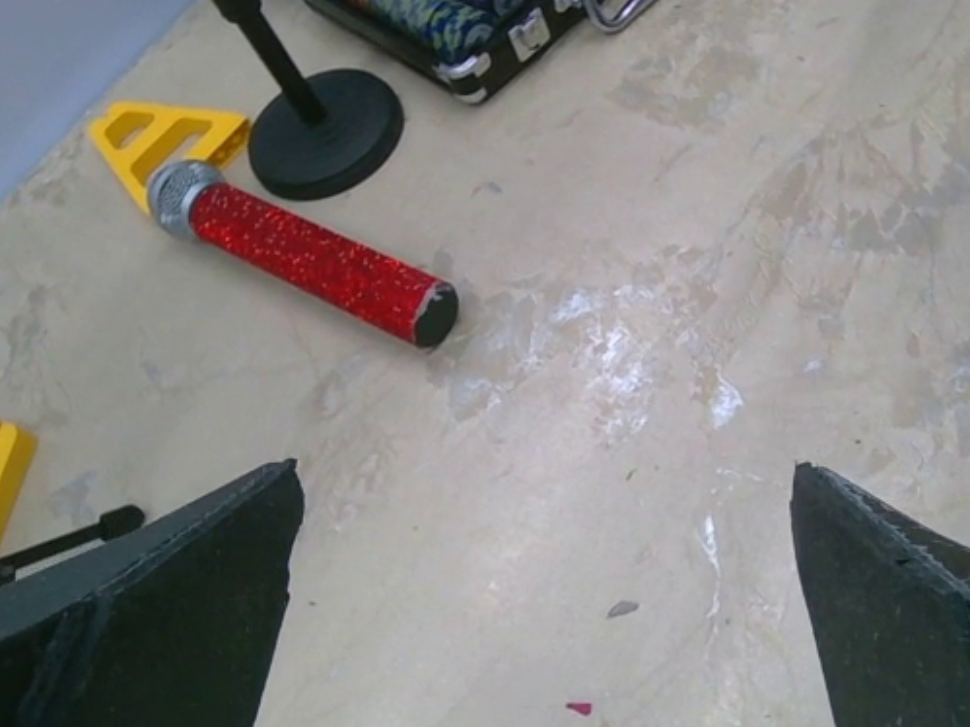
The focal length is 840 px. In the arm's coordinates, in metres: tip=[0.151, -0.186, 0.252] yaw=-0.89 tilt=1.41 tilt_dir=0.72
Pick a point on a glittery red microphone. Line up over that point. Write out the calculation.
Glittery red microphone: pixel (308, 255)
Spot straight below the gripper: (697, 704)
Offset right in the picture ≈ -0.202 m
Offset up in the picture ≈ 0.237 m
Picture right, in the arm's axes = (cos(yaw), sin(yaw)) = (cos(-0.89), sin(-0.89)) = (0.629, -0.777)
Picture up, in the arm's axes = (-sin(yaw), cos(yaw)) = (0.777, 0.629)
Move = offset right × picture right + offset up × picture up = -0.202 × (0.629, -0.777) + 0.237 × (0.777, 0.629) = (0.057, 0.306) m
Target = tip + move = (0.151, -0.186) + (0.057, 0.306) = (0.208, 0.120) m
Distance to move = √(0.057² + 0.306²) = 0.311 m
Lined up to begin with (within 0.02 m)? 0.311 ≥ 0.02, so no
